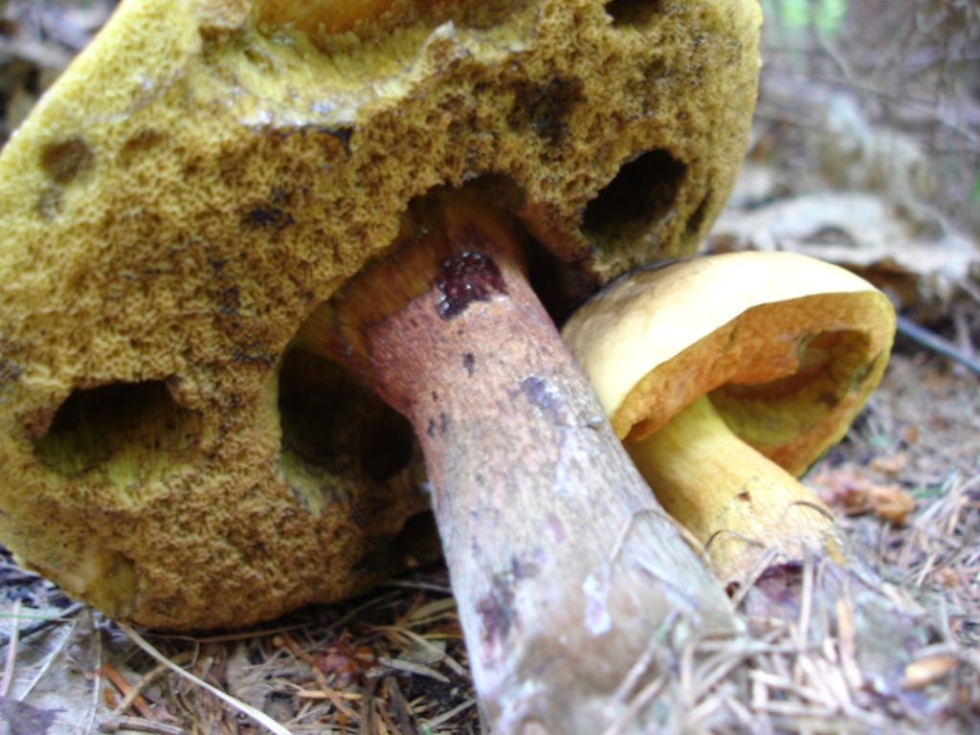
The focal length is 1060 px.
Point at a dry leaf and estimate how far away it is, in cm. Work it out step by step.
Position in the image: (864, 496)
Edge pixels: (814, 481), (913, 509)
Span in pixels = √((913 - 814)² + (509 - 481)²) = 103 px
Actual span ≈ 2.0 cm
Depth = focal length × actual span / span in pixels = 1060 × 2.0 / 103 = 20.6 cm
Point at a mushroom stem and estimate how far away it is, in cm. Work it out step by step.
Position in the image: (732, 494)
Edge pixels: (650, 435), (840, 563)
Span in pixels = √((840 - 650)² + (563 - 435)²) = 229 px
Actual span ≈ 3.3 cm
Depth = focal length × actual span / span in pixels = 1060 × 3.3 / 229 = 15.3 cm
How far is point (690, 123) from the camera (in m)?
0.158
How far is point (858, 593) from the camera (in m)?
0.130
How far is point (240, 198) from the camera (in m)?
0.130
